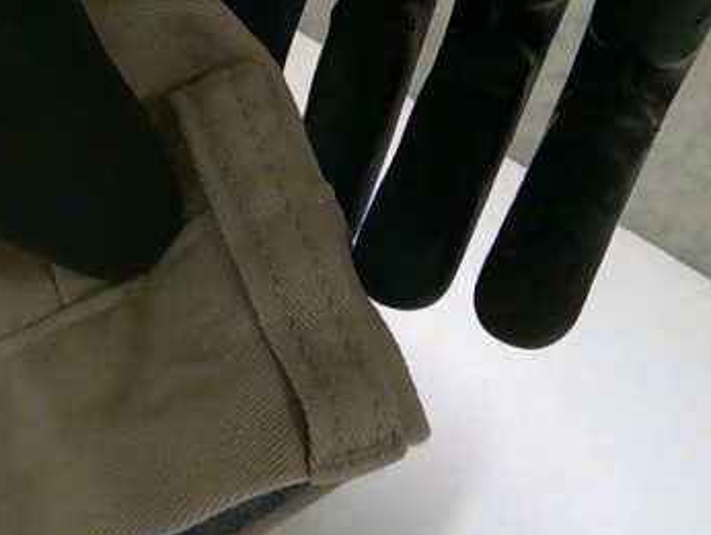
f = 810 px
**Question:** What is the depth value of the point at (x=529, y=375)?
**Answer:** 34.5 centimetres

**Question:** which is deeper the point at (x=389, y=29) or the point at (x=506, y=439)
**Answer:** The point at (x=506, y=439)

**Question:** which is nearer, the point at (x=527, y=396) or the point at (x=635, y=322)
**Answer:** The point at (x=527, y=396)

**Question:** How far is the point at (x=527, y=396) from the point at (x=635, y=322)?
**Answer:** 15.3 centimetres

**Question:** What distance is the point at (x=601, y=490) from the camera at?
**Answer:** 29.4 centimetres

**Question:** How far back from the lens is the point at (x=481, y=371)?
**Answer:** 33.2 centimetres

